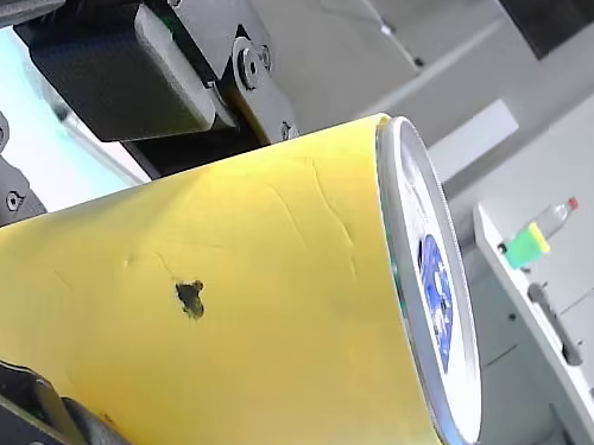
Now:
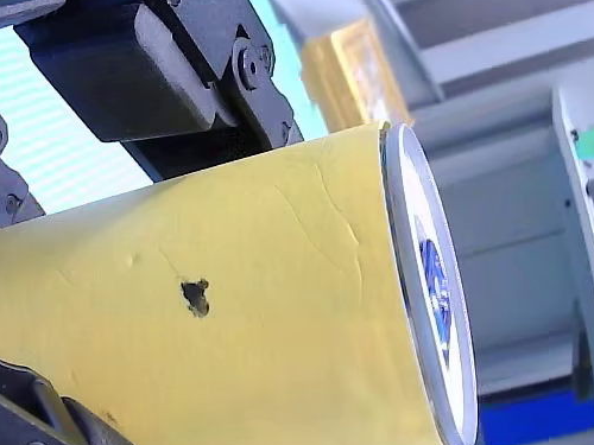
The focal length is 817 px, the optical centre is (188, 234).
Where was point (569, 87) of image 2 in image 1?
[488, 200]
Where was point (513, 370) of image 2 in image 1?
out of view
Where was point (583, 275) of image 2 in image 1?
[548, 378]
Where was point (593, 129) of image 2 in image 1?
[521, 234]
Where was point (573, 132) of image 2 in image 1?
[500, 245]
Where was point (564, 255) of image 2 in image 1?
[527, 366]
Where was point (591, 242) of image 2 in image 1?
[546, 344]
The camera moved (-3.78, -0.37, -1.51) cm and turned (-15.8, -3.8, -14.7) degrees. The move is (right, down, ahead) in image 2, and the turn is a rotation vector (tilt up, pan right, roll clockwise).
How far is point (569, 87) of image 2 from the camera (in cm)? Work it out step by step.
Match in image 1: (488, 200)
Lens distortion: too large to triangulate
Depth ≈ 222.5 cm
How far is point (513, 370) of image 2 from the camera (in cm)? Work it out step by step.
Match in image 1: out of view, so can't triangulate
Depth ≈ 246.7 cm
